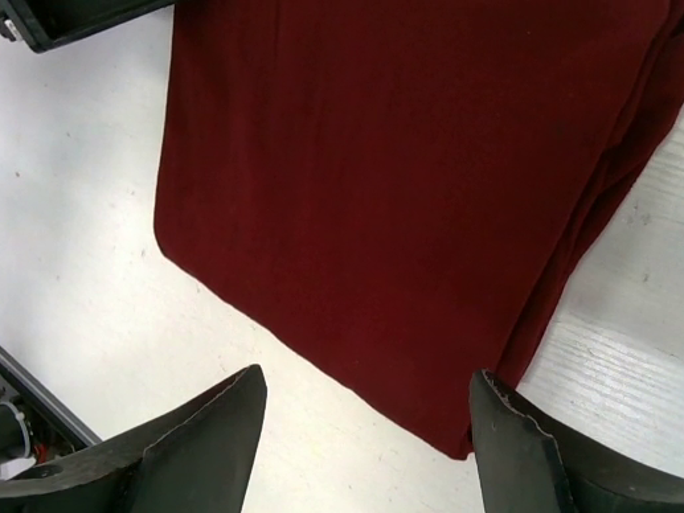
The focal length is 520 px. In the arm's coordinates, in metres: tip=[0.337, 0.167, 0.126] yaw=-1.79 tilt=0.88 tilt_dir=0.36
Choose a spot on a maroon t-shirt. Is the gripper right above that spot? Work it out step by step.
Maroon t-shirt: at (402, 184)
Spot straight below the gripper: (485, 331)
Gap right in the image ≈ -0.042 m
Gap up in the image ≈ 0.061 m
Image right, in the arm's axes = (cos(yaw), sin(yaw)) = (cos(-1.79), sin(-1.79)) = (-0.217, -0.976)
Image up, in the arm's axes = (-sin(yaw), cos(yaw)) = (0.976, -0.217)
Move = gap right × image right + gap up × image up = -0.042 × (-0.217, -0.976) + 0.061 × (0.976, -0.217) = (0.069, 0.028) m
New position = tip + move = (0.337, 0.167) + (0.069, 0.028) = (0.406, 0.195) m
Distance to move = √(0.069² + 0.028²) = 0.074 m
Lined up (within 0.02 m)? 0.074 ≥ 0.02, so no
